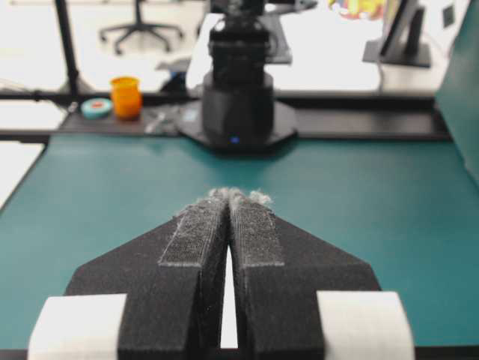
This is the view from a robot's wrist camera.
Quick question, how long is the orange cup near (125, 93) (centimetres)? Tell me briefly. Measured end to end, the orange cup near (125, 93) is approximately 8.3 cm.
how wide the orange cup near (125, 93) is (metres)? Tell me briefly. To grasp the orange cup near (125, 93), the gripper must open about 0.056 m.
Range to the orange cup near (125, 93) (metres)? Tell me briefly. The z-distance from the camera to the orange cup near (125, 93) is 0.924 m.
